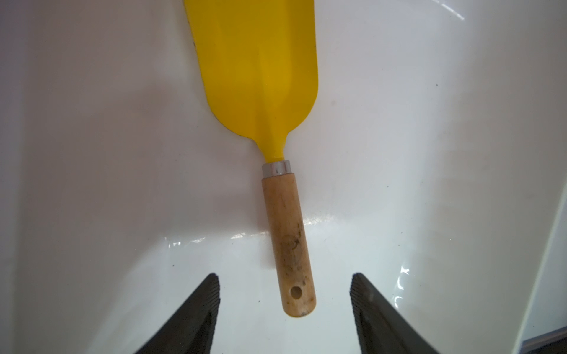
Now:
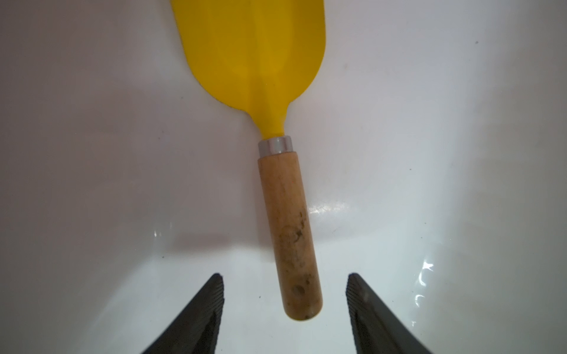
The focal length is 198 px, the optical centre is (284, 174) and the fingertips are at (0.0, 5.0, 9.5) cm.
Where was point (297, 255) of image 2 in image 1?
[295, 260]
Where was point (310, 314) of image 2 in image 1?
[306, 311]
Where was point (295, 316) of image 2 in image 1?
[293, 313]
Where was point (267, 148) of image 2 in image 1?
[270, 170]
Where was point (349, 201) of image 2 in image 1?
[337, 213]
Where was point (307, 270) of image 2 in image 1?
[304, 273]
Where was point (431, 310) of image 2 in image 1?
[408, 311]
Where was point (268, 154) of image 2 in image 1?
[271, 175]
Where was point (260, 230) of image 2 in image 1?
[260, 236]
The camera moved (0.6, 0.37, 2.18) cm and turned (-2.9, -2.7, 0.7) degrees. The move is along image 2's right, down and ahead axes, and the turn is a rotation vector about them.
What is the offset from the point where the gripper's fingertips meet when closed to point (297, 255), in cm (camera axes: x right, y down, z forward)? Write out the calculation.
Match in image 1: (295, 260)
Lens distortion: small
Corrected for the turn = (295, 260) rotated by (2.9, 2.7, -0.7) degrees = (305, 248)
Parallax in x = 305 - 297 = 8 px, too small to triangulate
Depth ~ 9.9 cm
Right of the camera ~ 0.7 cm
Down from the camera ~ 3.8 cm
Offset = (right, down, depth) - fingertips = (0.7, 3.8, 9.9) - (0.0, 5.0, 9.5) = (0.7, -1.2, 0.4) cm
Between the fingers? maybe
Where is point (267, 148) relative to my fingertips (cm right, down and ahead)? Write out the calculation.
Match in image 1: (270, 170)
Lens distortion: small
Corrected for the turn = (270, 170) rotated by (2.9, 2.7, -0.7) degrees = (279, 160)
Parallax in x = 279 - 267 = 12 px
Pixels from centre = 279 - 284 = -5 px
Depth = (focal length * move right - pixels from centre * move ahead) / parallax = (198 * 0.6 - (-5) * 2.18) / 12 = (118.8 - (-10.9)) / 12 = 129.7 / 12 = 10.8 cm
Right of the camera = (x - centre x) * depth / focal length = (267 - 284) * 10.8 / 198 = -0.9 cm
Down from the camera = (y - centre y) * depth / focal length = (148 - 174) * 10.8 / 198 = -1.4 cm
Offset = (right, down, depth) - fingertips = (-0.9, -1.4, 10.8) - (0.0, 5.0, 9.5) = (-0.9, -6.4, 1.3) cm
Between the fingers? no
